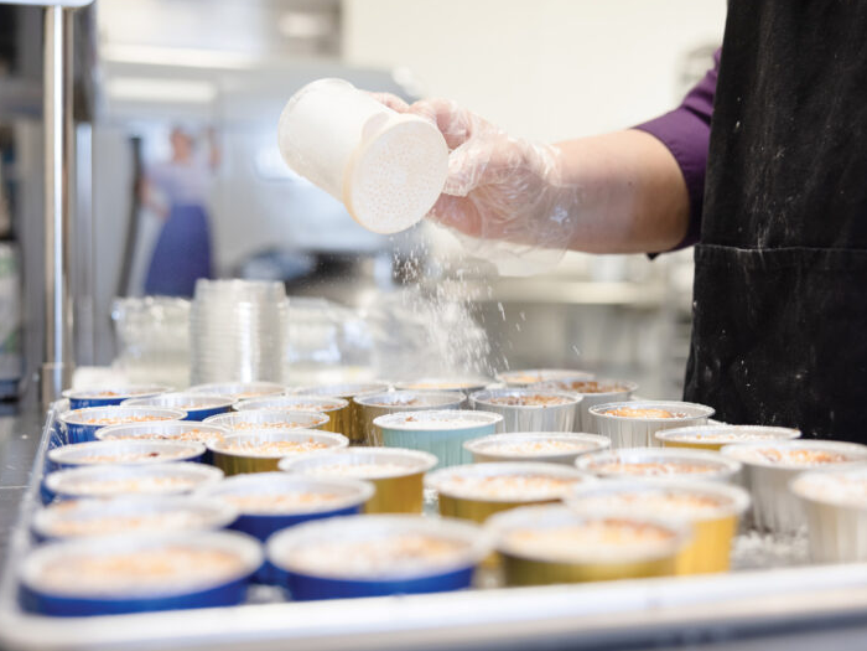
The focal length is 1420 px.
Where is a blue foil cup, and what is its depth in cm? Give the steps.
Position in the image: (138, 590)
Endpoints: (19, 585), (259, 566)
Size in pixels = sqrt((259 - 19)^2 + (585 - 566)^2) = 241 px
Physical size ≈ 9.8 cm
Distance = focal length * physical size / size in pixels = 1420 * 9.8 / 241 = 57.7 cm
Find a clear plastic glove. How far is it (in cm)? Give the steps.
Position in the image: (499, 191)
Endpoints: (390, 94), (555, 262)
Size in pixels = sqrt((555 - 390)^2 + (262 - 94)^2) = 235 px
Physical size ≈ 16.7 cm
Distance = focal length * physical size / size in pixels = 1420 * 16.7 / 235 = 100.9 cm
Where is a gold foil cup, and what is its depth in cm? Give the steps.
Position in the image: (582, 566)
Endpoints: (497, 546), (676, 553)
Size in pixels = sqrt((676 - 497)^2 + (553 - 546)^2) = 179 px
Physical size ≈ 7.7 cm
Distance = focal length * physical size / size in pixels = 1420 * 7.7 / 179 = 61.1 cm
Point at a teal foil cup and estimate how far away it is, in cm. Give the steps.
Position in the image: (439, 432)
Endpoints: (380, 432), (497, 430)
Size in pixels = sqrt((497 - 380)^2 + (432 - 430)^2) = 117 px
Physical size ≈ 6.8 cm
Distance = focal length * physical size / size in pixels = 1420 * 6.8 / 117 = 82.5 cm
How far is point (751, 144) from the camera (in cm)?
92.5
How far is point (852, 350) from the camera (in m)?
0.818
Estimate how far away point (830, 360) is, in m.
0.829
